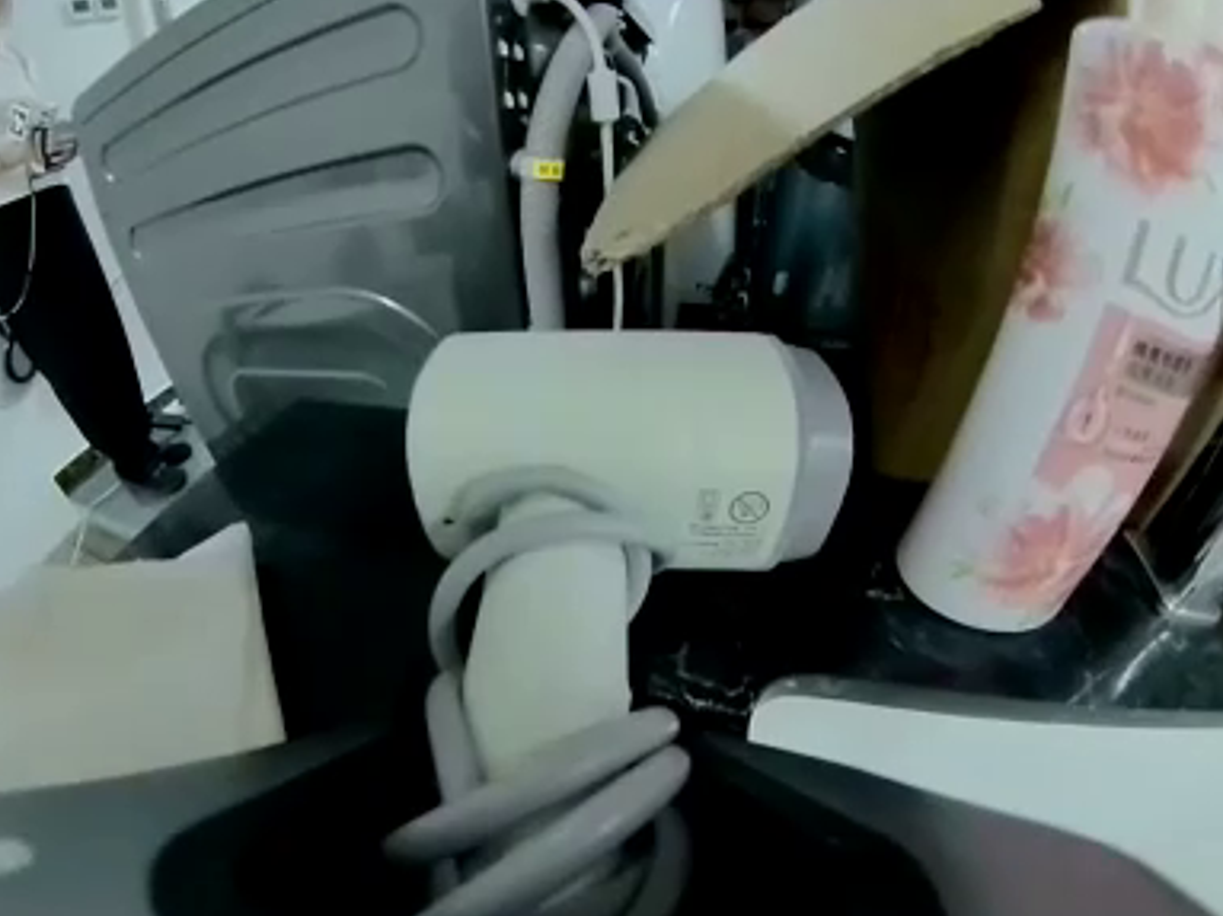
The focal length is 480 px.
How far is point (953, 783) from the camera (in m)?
0.11
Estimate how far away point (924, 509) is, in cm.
14.1
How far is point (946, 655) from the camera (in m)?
0.13
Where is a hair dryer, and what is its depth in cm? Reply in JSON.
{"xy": [621, 442], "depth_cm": 10.9}
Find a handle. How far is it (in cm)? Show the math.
Location: (547, 595)
Opposite edges: (467, 659), (627, 659)
Size in the image = 627 - 467 = 160 px
True size ~ 3.1 cm
Depth = focal length * true size / size in the image = 480 * 3.1 / 160 = 9.3 cm
